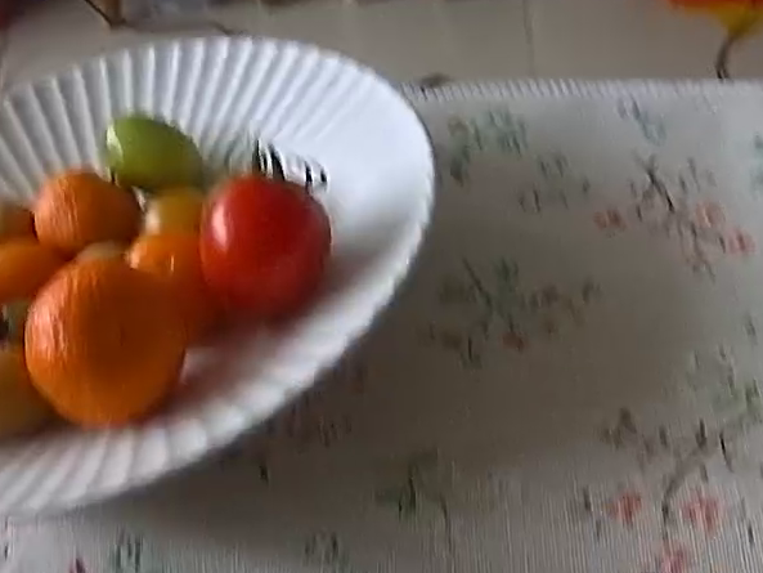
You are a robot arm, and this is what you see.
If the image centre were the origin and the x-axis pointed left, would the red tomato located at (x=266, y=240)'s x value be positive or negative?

positive

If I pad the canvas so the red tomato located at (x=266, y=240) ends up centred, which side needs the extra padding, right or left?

left

